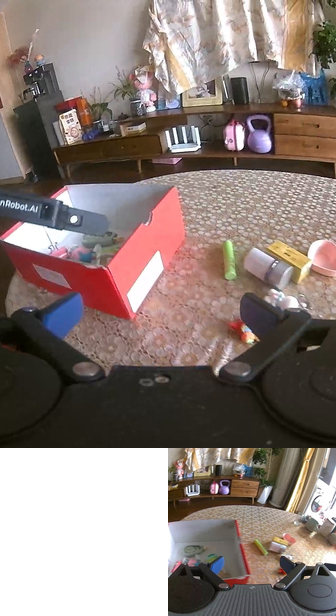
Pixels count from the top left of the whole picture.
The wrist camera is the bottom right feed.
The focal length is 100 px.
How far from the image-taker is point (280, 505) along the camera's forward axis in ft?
6.37

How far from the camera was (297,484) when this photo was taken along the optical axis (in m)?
1.48

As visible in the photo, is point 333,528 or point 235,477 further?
point 235,477

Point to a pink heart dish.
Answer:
[289, 538]

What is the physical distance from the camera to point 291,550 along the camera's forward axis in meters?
0.43

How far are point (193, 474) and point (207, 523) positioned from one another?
1.74m

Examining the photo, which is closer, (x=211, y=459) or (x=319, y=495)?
(x=211, y=459)

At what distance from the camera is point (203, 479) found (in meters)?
1.30

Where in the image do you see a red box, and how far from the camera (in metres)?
[243,551], 0.243 metres

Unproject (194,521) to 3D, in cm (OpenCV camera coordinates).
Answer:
(-20.5, -3.6, 29.8)

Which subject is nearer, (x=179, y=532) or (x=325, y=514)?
(x=179, y=532)

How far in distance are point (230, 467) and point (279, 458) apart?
3.264 ft

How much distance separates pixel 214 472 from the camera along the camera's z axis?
4.815 feet

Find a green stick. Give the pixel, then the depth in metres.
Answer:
(261,547), 0.394 metres

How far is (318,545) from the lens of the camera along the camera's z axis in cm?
50.0

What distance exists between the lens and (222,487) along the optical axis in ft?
4.88

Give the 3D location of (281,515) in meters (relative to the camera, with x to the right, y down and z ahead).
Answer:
(0.211, -0.121, 0.676)

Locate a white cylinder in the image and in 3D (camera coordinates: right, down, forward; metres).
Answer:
(277, 547), at (0.102, 0.062, 0.379)

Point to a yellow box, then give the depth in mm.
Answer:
(280, 540), 419 mm

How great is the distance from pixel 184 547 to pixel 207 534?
11.8 centimetres

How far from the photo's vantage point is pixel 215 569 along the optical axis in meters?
0.10

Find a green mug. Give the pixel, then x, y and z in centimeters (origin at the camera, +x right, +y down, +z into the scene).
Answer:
(312, 524), at (41.0, -5.3, 56.7)

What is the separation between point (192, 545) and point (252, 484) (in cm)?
156.4
